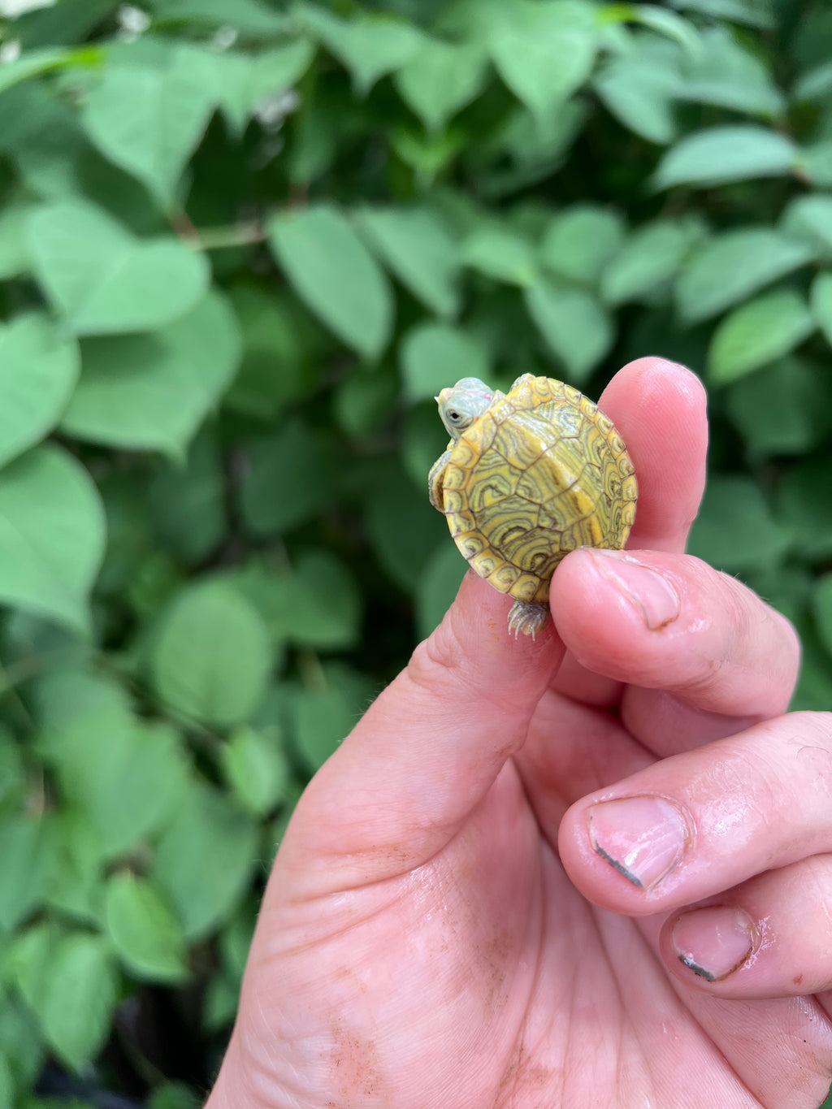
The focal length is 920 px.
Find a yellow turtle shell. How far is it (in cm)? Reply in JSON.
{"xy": [534, 485], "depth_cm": 12.0}
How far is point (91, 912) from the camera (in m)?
0.154
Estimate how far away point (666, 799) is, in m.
0.109
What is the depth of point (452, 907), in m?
0.124
